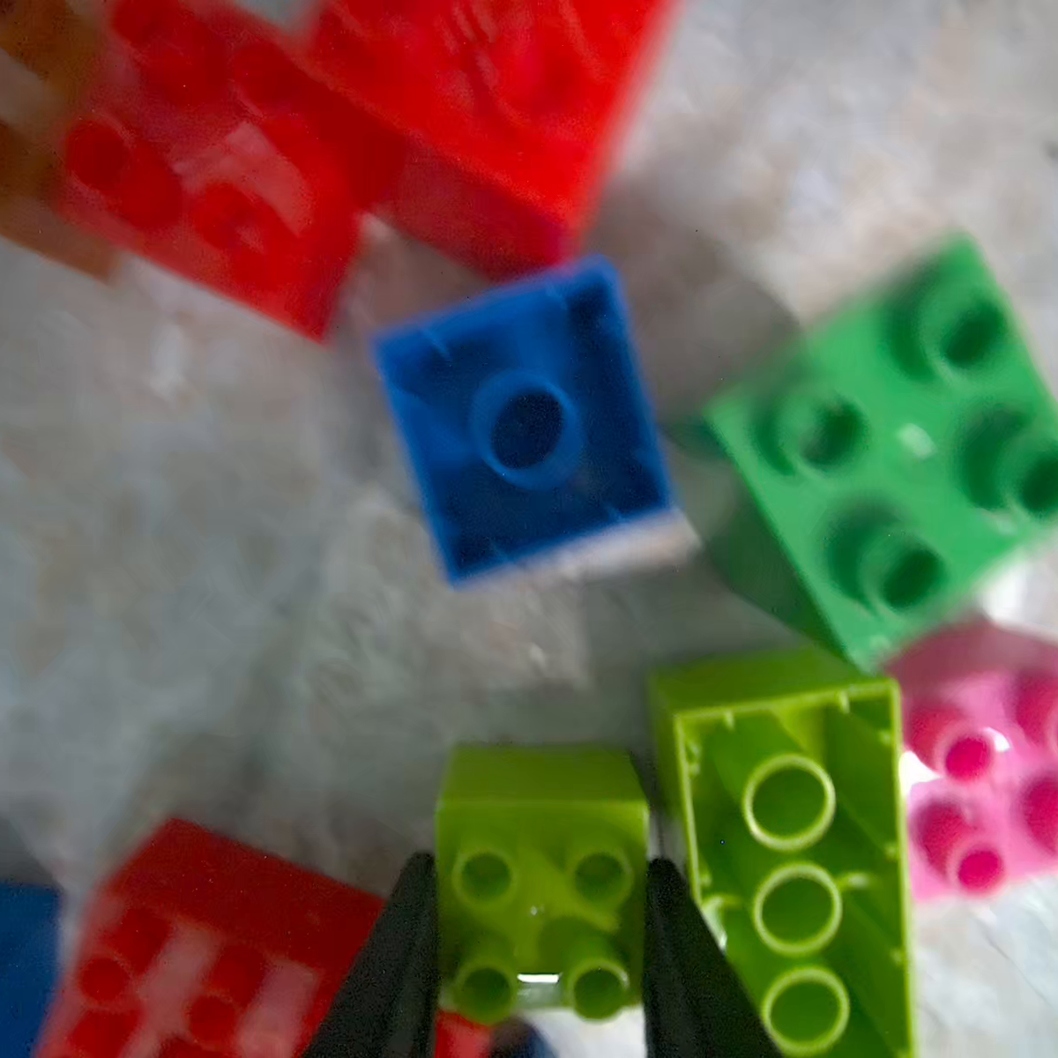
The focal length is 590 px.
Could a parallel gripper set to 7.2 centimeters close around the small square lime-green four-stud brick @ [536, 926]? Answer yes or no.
Yes.
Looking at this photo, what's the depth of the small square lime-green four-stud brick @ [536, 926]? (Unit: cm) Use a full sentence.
The distance between the lens and the small square lime-green four-stud brick @ [536, 926] is 8.8 centimeters.
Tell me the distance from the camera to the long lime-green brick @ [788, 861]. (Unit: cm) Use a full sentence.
The z-distance from the camera to the long lime-green brick @ [788, 861] is 9.3 centimeters.
